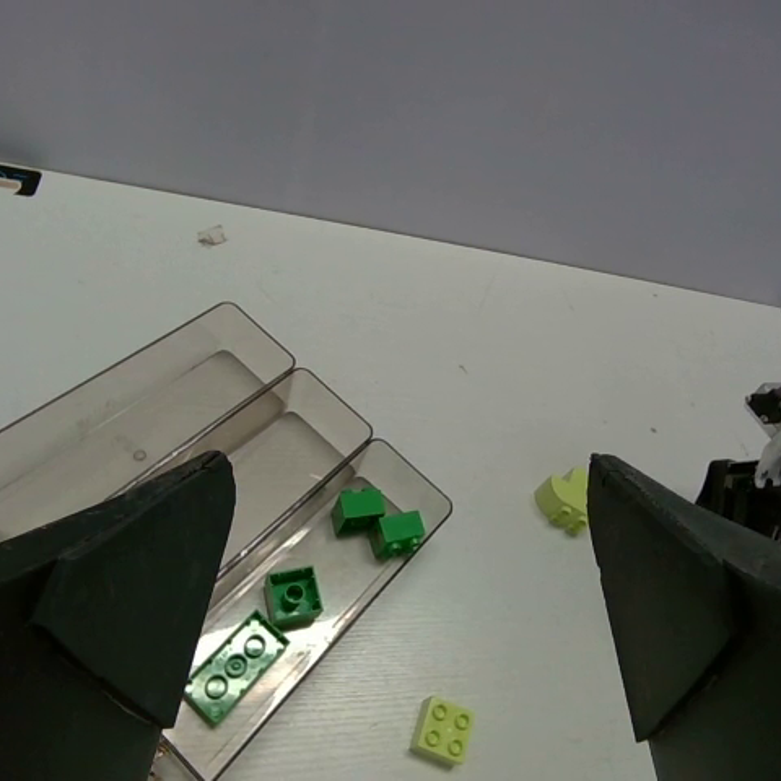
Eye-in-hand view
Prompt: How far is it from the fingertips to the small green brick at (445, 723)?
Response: The gap is 326 mm.

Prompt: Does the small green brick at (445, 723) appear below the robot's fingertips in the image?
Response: Yes.

